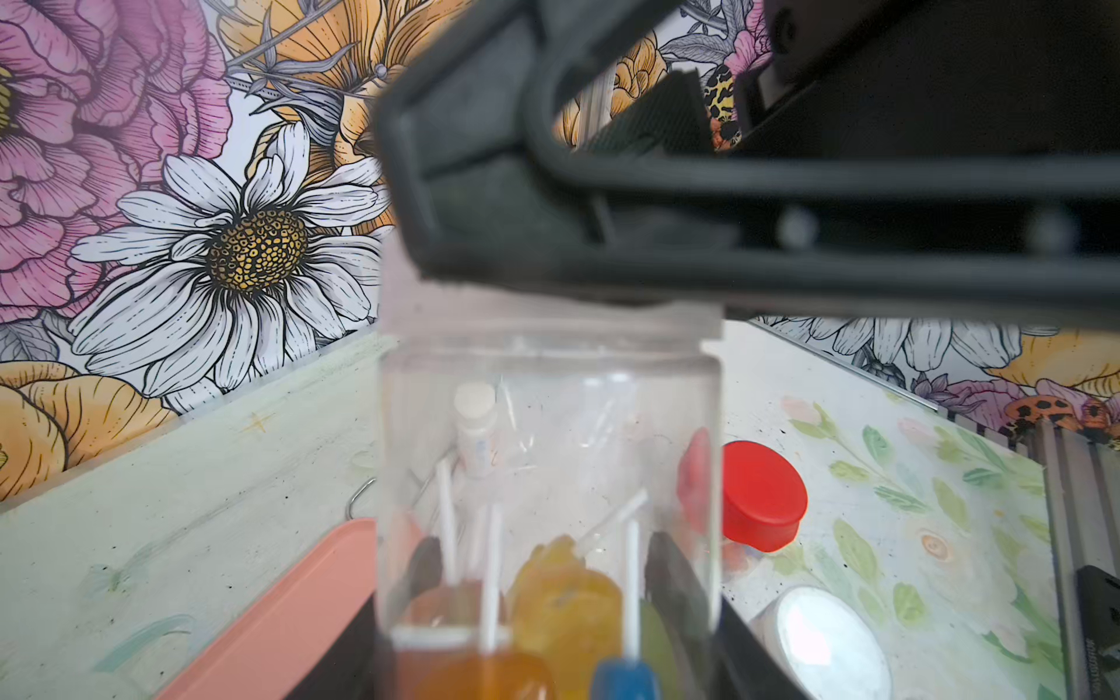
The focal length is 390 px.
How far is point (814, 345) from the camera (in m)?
0.647
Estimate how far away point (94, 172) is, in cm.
33.2
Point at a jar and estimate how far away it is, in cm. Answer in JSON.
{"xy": [550, 404], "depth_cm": 5.2}
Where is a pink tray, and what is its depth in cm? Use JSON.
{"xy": [277, 640], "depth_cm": 28.9}
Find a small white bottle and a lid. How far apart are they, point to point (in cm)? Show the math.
Small white bottle: at (476, 397), depth ≈ 5.2 cm
Lid: at (764, 487), depth ≈ 28.6 cm
Offset across the image ≈ 19.2 cm
Depth offset = 28.6 - 5.2 = 23.4 cm
Total distance = √(offset across the image² + depth offset²) = √(19.2² + 23.4²) = 30.3 cm
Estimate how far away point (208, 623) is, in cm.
29.7
